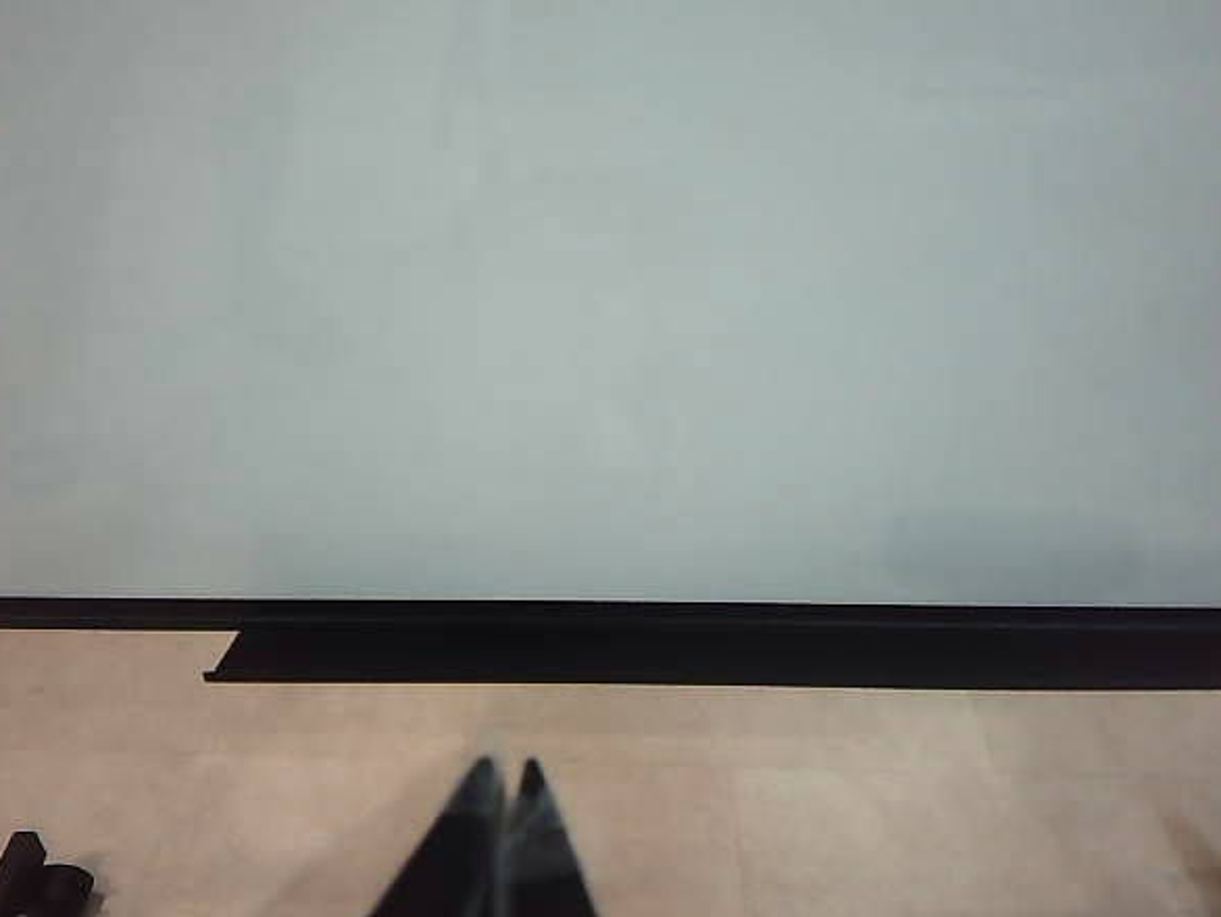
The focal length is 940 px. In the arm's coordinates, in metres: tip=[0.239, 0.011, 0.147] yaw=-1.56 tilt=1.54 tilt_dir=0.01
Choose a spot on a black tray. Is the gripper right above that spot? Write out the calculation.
Black tray: at (724, 651)
Going straight down, the gripper lands: below the image
Gap right in the image ≈ 0.071 m
Gap up in the image ≈ 0.309 m
Image right, in the arm's axes = (cos(yaw), sin(yaw)) = (cos(-1.56), sin(-1.56)) = (0.011, -1.000)
Image up, in the arm's axes = (-sin(yaw), cos(yaw)) = (1.000, 0.011)
Move = gap right * image right + gap up * image up = 0.071 * (0.011, -1.000) + 0.309 * (1.000, 0.011) = (0.310, -0.068) m
Target = tip + move = (0.239, 0.011) + (0.310, -0.068) = (0.549, -0.057) m
Distance to move = sqrt(0.310^2 + (-0.068)^2) = 0.317 m
Lined up (within 0.02 m)? 0.317 >= 0.02, so no
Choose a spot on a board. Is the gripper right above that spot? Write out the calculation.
Board: at (580, 249)
Going straight down, the gripper lands: below the image
Gap right in the image ≈ -0.002 m
Gap up in the image ≈ 0.363 m
Image right, in the arm's axes = (cos(yaw), sin(yaw)) = (cos(-1.56), sin(-1.56)) = (0.011, -1.000)
Image up, in the arm's axes = (-sin(yaw), cos(yaw)) = (1.000, 0.011)
Move = gap right * image right + gap up * image up = -0.002 * (0.011, -1.000) + 0.363 * (1.000, 0.011) = (0.363, 0.006) m
Target = tip + move = (0.239, 0.011) + (0.363, 0.006) = (0.602, 0.017) m
Distance to move = sqrt(0.363^2 + 0.006^2) = 0.363 m
Lined up (within 0.02 m)? 0.363 >= 0.02, so no
